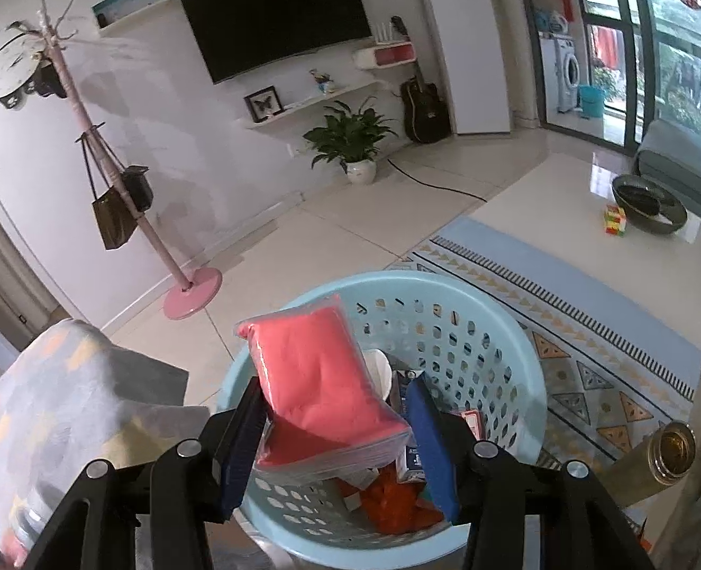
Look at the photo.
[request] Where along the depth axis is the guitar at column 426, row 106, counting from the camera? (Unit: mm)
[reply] 2129
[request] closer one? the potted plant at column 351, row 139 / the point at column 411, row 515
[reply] point at column 411, row 515
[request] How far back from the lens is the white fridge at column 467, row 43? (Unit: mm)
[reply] 1713
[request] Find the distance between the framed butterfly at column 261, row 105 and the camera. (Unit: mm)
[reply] 1552
